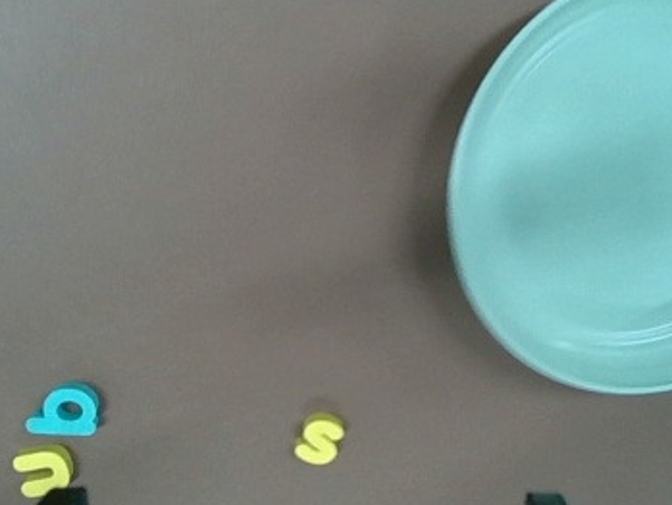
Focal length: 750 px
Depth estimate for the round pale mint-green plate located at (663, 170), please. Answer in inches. 13.5 inches.
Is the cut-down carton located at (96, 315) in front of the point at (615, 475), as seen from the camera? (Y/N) Not in the image.
